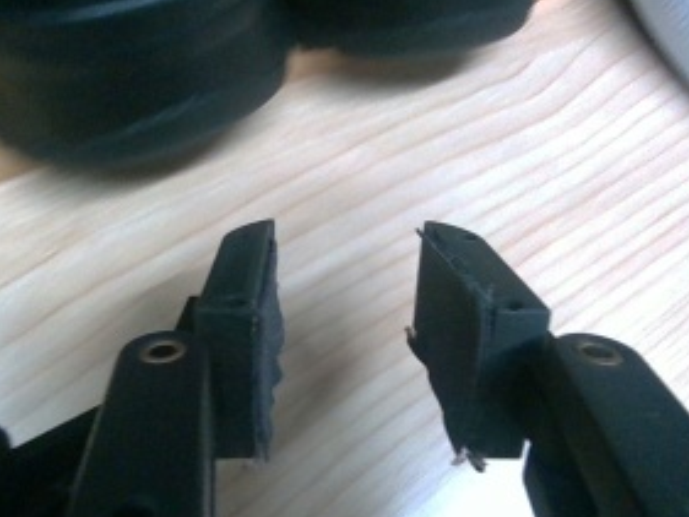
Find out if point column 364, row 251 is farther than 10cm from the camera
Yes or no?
yes
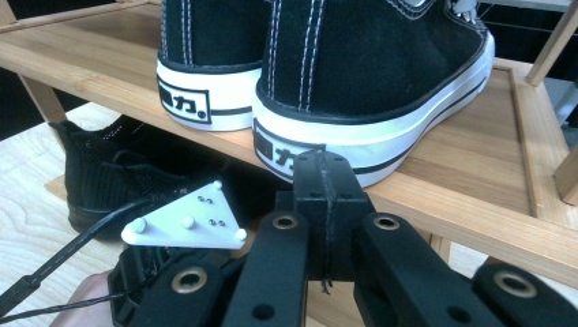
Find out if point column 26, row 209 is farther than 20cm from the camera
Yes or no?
yes
